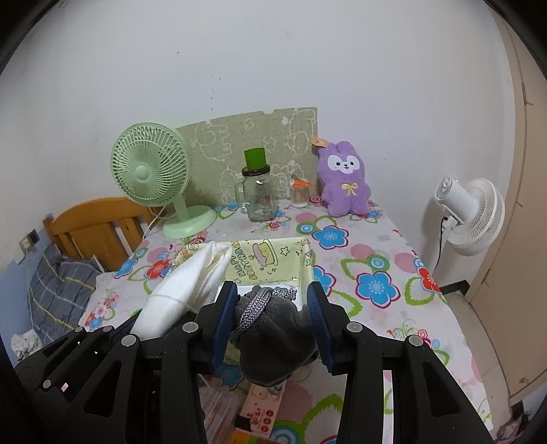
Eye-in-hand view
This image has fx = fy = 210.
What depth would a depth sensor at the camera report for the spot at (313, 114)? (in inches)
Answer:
21.0 in.
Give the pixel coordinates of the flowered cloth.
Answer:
(376, 283)
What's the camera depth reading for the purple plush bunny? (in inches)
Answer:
20.1 in.
